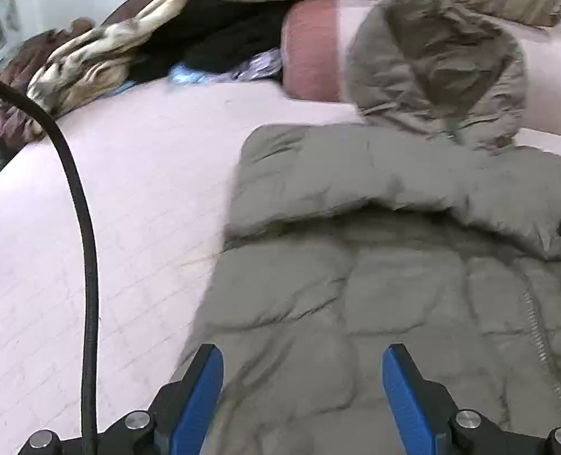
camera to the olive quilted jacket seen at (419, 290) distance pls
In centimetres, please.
22.6 cm.
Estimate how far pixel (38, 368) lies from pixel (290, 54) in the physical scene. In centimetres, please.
65.2 cm.
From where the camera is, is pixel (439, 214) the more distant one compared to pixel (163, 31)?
No.
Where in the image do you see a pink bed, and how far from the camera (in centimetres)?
(124, 222), 35.3 cm
